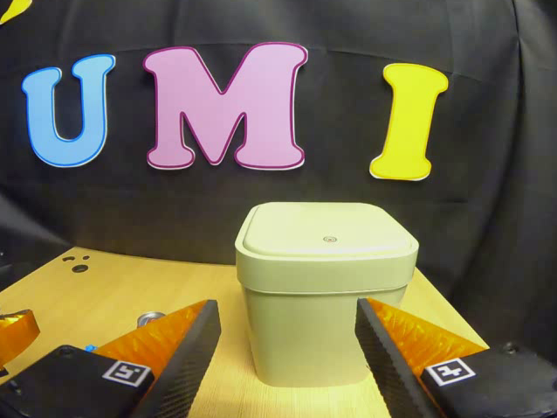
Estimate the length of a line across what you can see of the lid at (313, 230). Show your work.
Real span ≈ 19.2 cm
Endpoints: (246, 229), (407, 232)
Span in pixels = √((407 - 246)² + (232 - 229)²) = 161 px
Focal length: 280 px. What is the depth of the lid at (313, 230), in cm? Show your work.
Distance = focal length · real span / span in pixels = 280 · 19.2 / 161 = 33.4 cm
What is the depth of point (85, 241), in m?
0.737
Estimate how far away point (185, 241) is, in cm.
71.5
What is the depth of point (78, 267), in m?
0.648
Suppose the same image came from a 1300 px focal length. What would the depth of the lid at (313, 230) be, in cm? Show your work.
Distance = focal length · real span / span in pixels = 1300 · 19.2 / 161 = 155.0 cm
